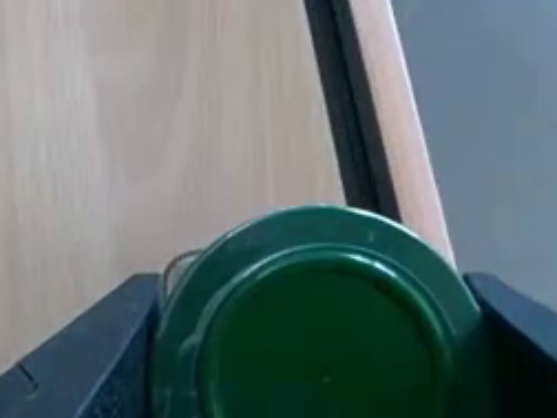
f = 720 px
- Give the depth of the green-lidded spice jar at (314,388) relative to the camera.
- approximately 91mm
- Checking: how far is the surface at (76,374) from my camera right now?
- approximately 72mm
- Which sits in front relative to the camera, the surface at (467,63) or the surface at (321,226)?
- the surface at (321,226)
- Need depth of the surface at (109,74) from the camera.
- approximately 227mm
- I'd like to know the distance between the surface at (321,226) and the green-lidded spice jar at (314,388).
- approximately 20mm
